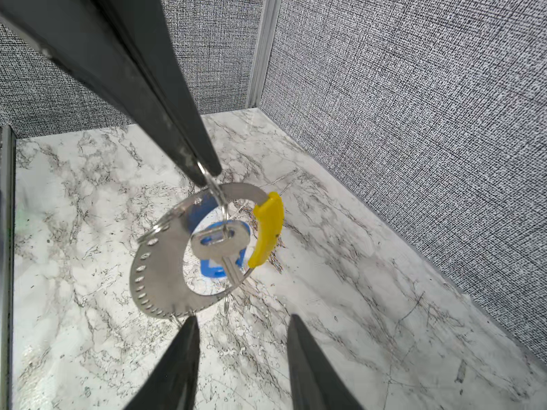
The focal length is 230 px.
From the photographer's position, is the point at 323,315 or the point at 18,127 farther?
the point at 18,127

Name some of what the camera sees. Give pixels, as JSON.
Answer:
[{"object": "keyring", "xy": [154, 280]}, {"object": "blue-headed key", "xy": [210, 271]}, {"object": "silvery key", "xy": [221, 245]}, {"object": "yellow sleeve", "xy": [267, 230]}]

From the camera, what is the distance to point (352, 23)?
1.871 feet

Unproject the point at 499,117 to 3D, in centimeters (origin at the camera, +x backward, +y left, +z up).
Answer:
(-44.9, -39.0, 14.4)

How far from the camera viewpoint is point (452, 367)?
421 mm

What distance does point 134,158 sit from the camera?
524 millimetres

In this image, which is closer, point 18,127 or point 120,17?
point 120,17

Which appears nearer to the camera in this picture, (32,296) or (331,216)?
(32,296)

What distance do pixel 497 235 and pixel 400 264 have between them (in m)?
0.172

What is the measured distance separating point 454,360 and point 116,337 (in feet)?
1.751

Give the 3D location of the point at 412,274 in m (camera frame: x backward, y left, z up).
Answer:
(-0.526, -0.284, -0.135)

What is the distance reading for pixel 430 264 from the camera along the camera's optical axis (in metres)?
0.572

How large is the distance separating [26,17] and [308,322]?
43.0cm

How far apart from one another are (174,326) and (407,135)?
59.8 centimetres

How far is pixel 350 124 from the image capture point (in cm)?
65.5

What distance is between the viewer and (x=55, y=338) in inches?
10.94

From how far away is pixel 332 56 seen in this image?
632 millimetres

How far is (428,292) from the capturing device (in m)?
0.508
